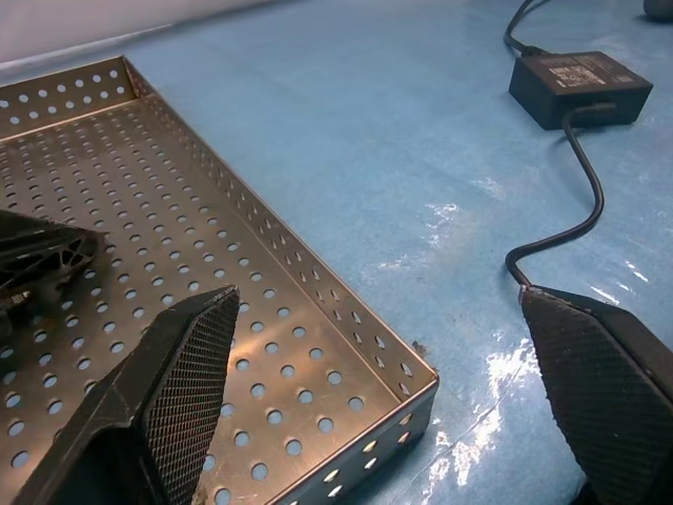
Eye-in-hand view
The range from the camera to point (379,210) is 30.3 centimeters.
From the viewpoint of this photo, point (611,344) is 6.9 centimeters away.
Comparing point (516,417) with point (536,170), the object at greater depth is point (536,170).
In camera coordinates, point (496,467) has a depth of 18.1 centimeters.
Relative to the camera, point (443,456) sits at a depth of 18.6 centimeters.
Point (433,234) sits 28.2 centimeters from the camera.
